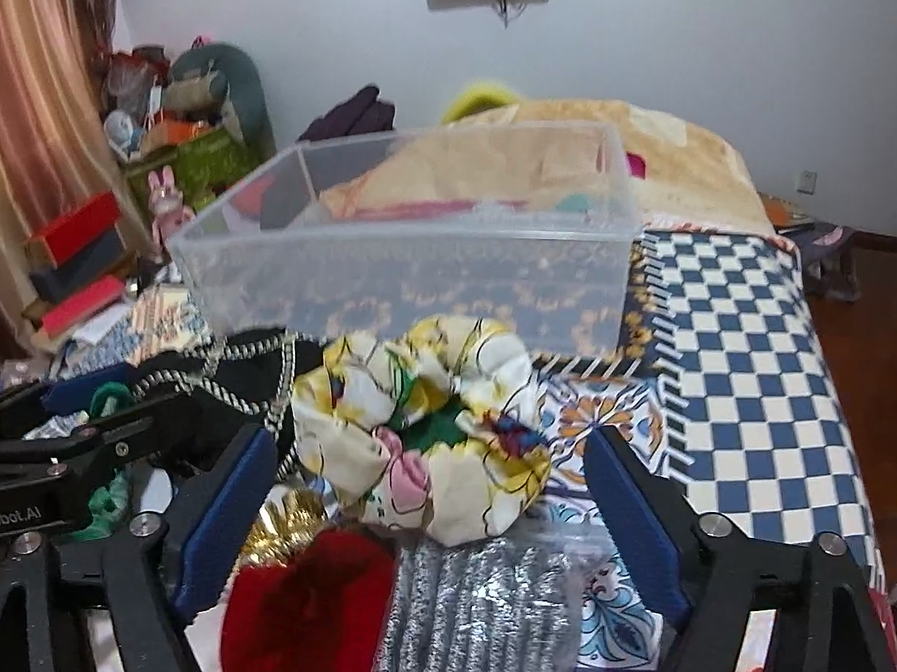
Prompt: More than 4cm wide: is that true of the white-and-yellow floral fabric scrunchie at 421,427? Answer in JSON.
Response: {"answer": true}

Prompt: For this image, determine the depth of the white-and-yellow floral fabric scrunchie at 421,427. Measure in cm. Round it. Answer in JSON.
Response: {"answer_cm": 15}

